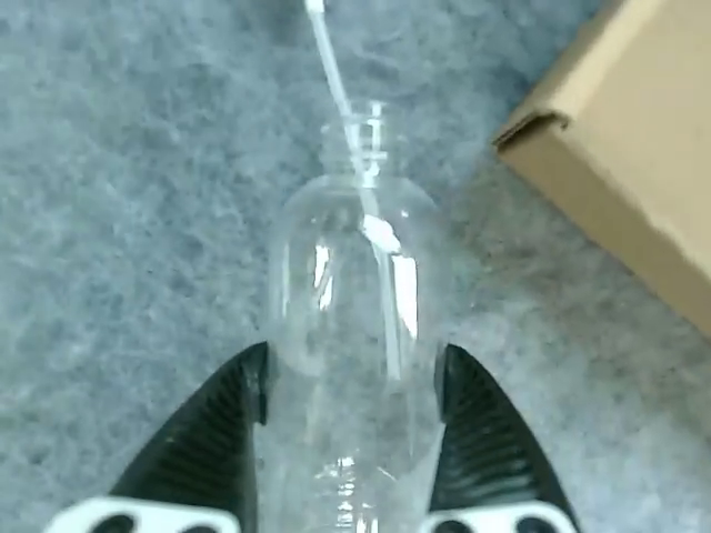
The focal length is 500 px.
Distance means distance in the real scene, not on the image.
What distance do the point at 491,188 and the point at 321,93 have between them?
0.050 m

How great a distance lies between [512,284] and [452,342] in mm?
22

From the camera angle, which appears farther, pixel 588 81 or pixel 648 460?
pixel 648 460

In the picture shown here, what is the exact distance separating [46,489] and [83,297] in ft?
0.181

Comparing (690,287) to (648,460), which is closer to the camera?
(690,287)

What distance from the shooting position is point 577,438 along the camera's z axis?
5.33 inches

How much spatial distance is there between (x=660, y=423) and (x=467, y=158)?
3.47 inches

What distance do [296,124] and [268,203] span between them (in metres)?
0.021

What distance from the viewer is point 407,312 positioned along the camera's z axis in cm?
12.4

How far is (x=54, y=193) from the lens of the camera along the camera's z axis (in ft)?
0.426

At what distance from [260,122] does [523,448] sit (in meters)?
0.096

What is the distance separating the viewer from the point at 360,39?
126 mm

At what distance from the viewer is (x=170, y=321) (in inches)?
5.22

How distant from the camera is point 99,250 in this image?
0.131 meters

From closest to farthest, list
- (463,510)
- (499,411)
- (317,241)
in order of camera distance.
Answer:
(463,510), (499,411), (317,241)

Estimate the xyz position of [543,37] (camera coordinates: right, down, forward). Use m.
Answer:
(0.044, -0.057, 0.125)

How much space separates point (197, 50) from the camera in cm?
12.6

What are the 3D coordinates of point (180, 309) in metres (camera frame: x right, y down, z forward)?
(-0.049, 0.011, 0.132)

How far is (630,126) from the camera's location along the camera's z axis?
0.126m

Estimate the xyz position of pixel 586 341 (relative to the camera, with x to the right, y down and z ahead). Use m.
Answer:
(0.058, 0.020, 0.133)

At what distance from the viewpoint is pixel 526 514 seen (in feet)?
0.243

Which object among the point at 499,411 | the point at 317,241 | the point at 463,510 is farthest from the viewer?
the point at 317,241
